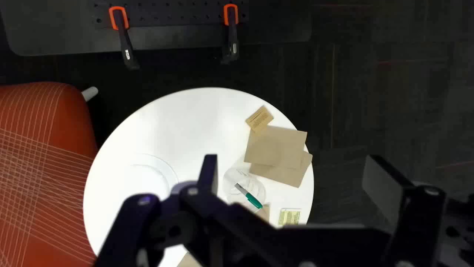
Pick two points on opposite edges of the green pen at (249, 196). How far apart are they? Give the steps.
True size ~ 9.1 cm
Edges: (235, 184), (261, 207)
Apparent size = sqrt((261 - 235)**2 + (207 - 184)**2) = 35 px
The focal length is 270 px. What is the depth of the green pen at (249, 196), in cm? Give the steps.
Distance = focal length * true size / apparent size = 270 * 9.1 / 35 = 70.2 cm
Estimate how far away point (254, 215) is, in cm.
9.3
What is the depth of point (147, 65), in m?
1.26
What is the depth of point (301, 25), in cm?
69.5
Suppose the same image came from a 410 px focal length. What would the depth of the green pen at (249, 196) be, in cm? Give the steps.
Distance = focal length * true size / apparent size = 410 * 9.1 / 35 = 106.6 cm
